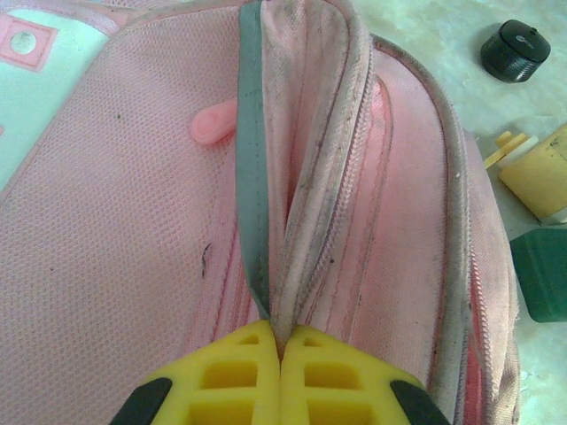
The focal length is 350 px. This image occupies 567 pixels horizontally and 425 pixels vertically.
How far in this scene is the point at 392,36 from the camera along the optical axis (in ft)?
1.188

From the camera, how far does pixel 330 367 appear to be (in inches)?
2.83

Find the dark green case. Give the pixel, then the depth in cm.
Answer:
[542, 274], 25.5 cm

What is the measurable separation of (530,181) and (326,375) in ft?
0.954

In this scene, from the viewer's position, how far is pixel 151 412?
0.055m

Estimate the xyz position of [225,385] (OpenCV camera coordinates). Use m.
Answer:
(-0.011, 0.036, 0.073)

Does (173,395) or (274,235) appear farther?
(274,235)

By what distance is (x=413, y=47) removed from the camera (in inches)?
14.25

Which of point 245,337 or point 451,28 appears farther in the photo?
point 451,28

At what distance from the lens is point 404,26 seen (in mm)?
373

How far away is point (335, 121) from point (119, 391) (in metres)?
0.128

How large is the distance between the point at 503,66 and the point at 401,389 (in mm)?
402

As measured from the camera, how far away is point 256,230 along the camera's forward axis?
0.103 meters

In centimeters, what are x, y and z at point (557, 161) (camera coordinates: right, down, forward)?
(21.9, -4.2, 26.9)

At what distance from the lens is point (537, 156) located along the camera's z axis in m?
0.274

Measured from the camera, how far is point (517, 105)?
35.5 centimetres
